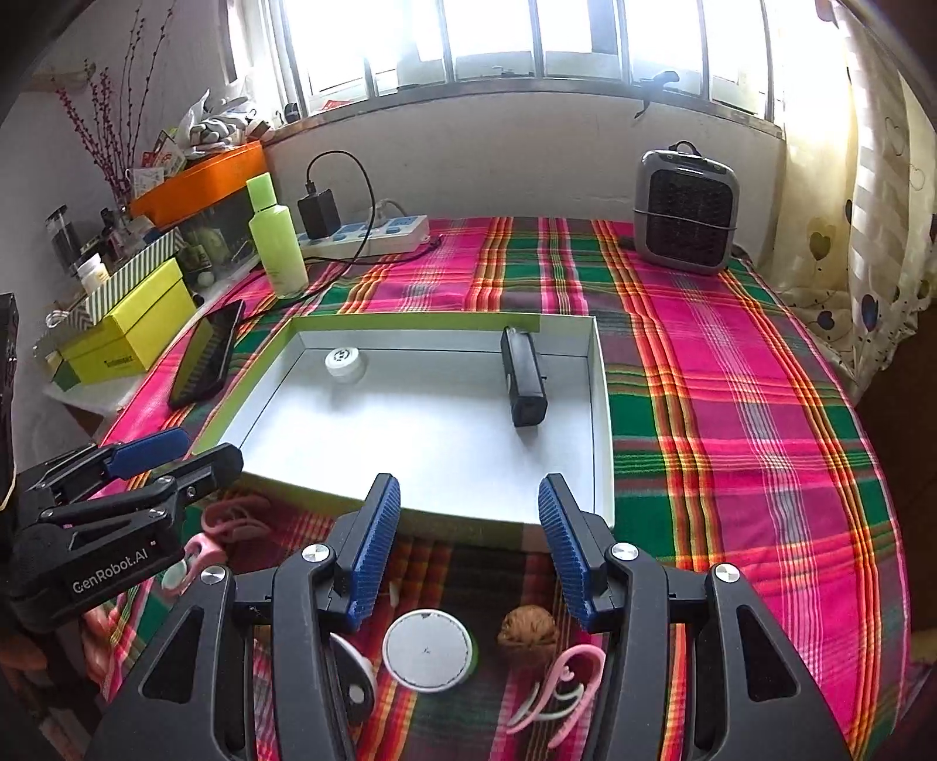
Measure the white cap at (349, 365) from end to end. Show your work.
True size ≈ 3.0 cm
Edge pixels: (325, 365), (366, 365)
Size in the image = 366 − 325 = 41 px
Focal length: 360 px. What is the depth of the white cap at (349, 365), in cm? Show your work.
Depth = focal length × true size ÷ size in the image = 360 × 3.0 ÷ 41 = 26.3 cm
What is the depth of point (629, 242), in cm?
38.9
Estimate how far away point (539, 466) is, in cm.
19.3
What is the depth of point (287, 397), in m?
0.258
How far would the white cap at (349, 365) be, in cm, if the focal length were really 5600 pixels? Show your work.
Depth = focal length × true size ÷ size in the image = 5600 × 3.0 ÷ 41 = 409.8 cm
